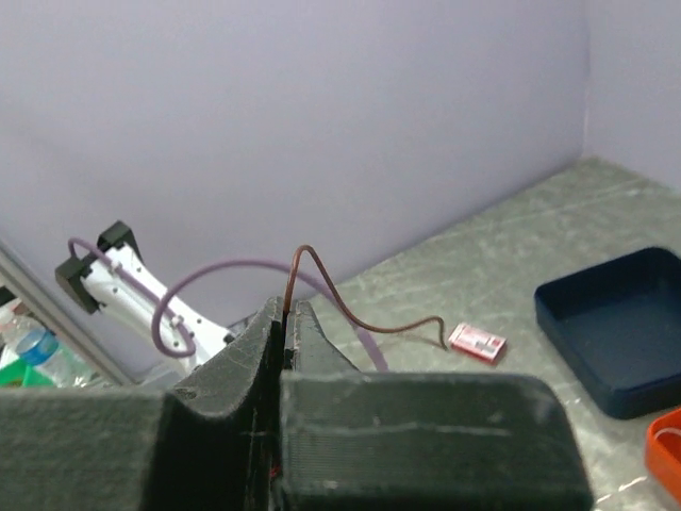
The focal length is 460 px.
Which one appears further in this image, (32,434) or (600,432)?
(600,432)

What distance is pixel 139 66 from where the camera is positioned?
0.61 metres

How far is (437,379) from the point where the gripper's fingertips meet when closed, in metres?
0.12

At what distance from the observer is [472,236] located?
86.6 cm

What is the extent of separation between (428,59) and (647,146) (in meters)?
0.41

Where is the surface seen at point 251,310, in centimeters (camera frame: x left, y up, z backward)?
(17.4, -10.6, -89.0)

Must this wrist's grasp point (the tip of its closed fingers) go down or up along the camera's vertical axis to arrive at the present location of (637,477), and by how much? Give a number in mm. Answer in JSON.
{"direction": "down", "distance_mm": 214}

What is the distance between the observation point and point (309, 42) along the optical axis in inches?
26.43

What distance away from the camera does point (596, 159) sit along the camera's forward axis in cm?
92.3

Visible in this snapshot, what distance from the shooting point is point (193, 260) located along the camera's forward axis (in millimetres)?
781

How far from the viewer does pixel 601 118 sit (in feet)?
2.89

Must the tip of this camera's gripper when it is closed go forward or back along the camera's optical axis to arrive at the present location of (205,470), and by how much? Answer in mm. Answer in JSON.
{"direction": "back", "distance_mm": 103}

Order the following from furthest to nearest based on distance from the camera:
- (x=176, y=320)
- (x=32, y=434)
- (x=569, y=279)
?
1. (x=569, y=279)
2. (x=176, y=320)
3. (x=32, y=434)

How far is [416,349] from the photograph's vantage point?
714mm

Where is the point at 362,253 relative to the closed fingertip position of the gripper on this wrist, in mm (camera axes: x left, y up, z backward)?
(-56, 21, -747)

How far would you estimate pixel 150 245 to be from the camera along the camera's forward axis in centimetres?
74.2

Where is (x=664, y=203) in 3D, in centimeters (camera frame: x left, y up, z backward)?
(-52.3, 8.4, -78.0)

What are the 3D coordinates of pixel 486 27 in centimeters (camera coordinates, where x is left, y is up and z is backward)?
(-23.4, 36.8, -75.5)

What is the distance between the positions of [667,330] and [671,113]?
355 millimetres

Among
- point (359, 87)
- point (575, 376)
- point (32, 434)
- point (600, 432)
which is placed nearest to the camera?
point (32, 434)

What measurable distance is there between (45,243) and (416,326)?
597mm

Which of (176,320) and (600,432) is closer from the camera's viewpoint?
(176,320)

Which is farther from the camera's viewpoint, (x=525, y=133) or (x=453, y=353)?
(x=525, y=133)

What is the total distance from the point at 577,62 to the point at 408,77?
0.33m

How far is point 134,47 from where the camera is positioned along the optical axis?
0.59m

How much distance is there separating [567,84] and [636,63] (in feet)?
0.39

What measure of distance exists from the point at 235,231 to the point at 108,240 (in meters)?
0.27
